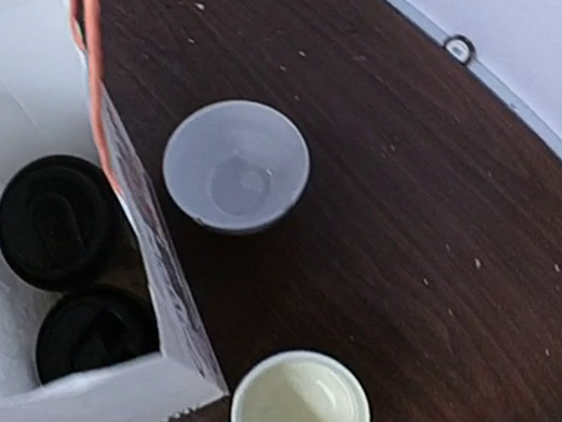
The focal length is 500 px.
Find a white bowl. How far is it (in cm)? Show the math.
Position in the image: (235, 165)
Edges: (187, 214), (285, 117)
Span in pixels = √((285 − 187)² + (214 − 117)²) = 138 px
Actual span ≈ 11.4 cm
Distance from the camera = focal length × actual span / span in pixels = 500 × 11.4 / 138 = 41.3 cm
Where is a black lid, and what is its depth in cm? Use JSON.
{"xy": [58, 209], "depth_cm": 29.7}
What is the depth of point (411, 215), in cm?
44.5
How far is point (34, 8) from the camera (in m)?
0.223
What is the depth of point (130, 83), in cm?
50.5
